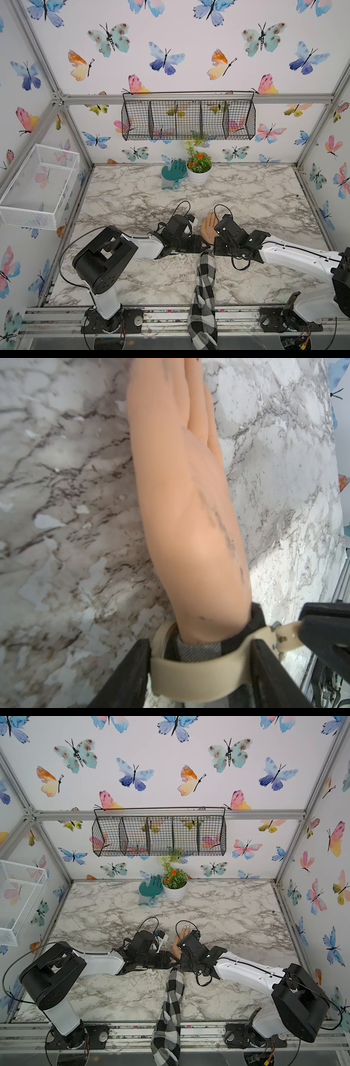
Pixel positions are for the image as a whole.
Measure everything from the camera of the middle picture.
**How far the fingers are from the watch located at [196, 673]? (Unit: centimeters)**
2.4 centimeters

